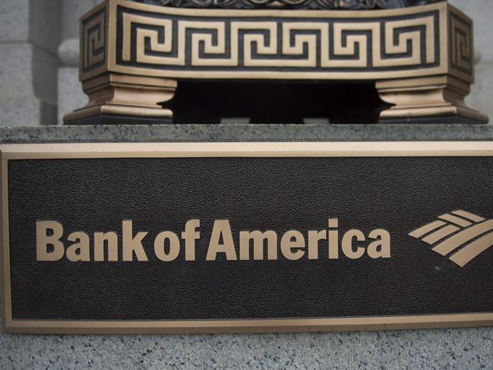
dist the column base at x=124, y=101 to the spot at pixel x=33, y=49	42.5 cm
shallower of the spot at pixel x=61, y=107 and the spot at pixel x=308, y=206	The spot at pixel x=308, y=206
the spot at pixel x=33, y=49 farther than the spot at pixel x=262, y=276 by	38.5 cm
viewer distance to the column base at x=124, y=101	88.8 cm
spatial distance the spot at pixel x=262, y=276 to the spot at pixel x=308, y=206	10.8 cm
